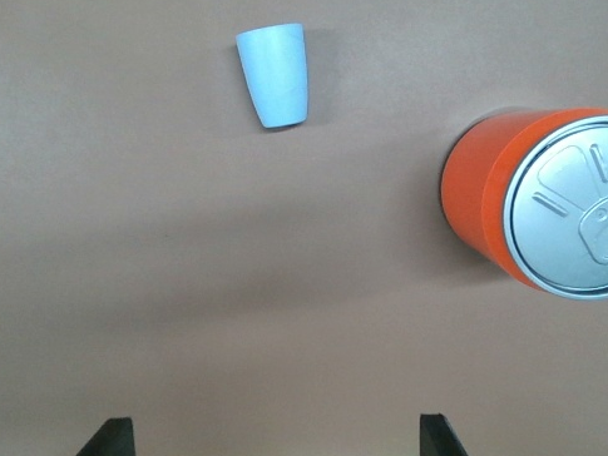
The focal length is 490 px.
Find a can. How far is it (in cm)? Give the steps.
Pixel: (573, 197)
Edges: (567, 109), (567, 297)
Apparent size = 297 − 109 = 188 px
Physical size ≈ 17.0 cm
Depth = focal length × physical size / apparent size = 490 × 17.0 / 188 = 44.3 cm
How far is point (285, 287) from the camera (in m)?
0.666
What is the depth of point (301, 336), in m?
0.683
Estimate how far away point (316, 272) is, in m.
0.659
